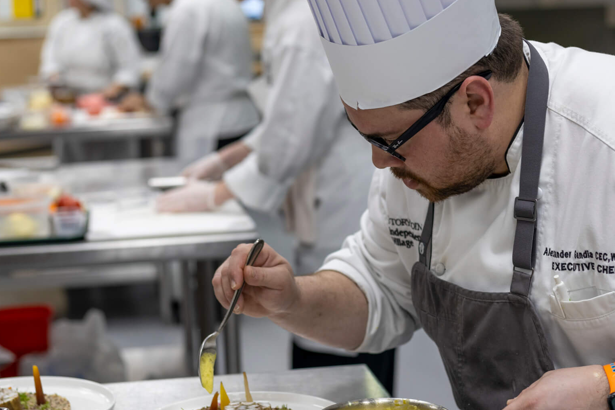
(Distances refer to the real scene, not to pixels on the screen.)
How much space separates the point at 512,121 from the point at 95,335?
2.21 metres

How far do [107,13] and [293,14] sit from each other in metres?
4.26

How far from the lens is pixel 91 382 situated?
1536 mm

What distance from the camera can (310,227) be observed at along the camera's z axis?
2.84 meters

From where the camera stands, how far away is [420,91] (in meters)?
1.24

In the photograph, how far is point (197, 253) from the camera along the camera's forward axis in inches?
100

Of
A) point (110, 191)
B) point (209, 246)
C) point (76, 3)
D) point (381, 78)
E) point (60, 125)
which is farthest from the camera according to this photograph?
point (76, 3)

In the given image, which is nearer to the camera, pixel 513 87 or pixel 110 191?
pixel 513 87

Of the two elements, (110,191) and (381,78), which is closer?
(381,78)

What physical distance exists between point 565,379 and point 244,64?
3.85 m

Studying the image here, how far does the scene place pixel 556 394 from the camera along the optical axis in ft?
3.68

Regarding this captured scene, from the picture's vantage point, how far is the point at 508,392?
1316mm

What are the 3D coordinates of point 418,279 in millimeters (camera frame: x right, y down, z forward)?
(176, 119, 1455)

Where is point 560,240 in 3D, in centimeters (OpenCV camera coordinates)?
(35, 5, 128)

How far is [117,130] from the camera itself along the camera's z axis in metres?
5.07

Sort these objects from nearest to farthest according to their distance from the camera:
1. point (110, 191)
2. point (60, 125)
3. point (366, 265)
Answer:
point (366, 265) → point (110, 191) → point (60, 125)

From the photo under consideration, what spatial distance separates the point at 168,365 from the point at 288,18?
1.44 meters

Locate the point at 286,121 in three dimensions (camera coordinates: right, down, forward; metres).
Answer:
(-0.06, -0.25, 2.76)

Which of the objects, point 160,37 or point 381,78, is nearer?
point 381,78

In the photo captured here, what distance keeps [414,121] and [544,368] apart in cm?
39

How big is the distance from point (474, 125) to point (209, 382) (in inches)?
23.1

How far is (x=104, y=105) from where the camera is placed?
590 cm

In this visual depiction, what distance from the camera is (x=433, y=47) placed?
4.03 feet
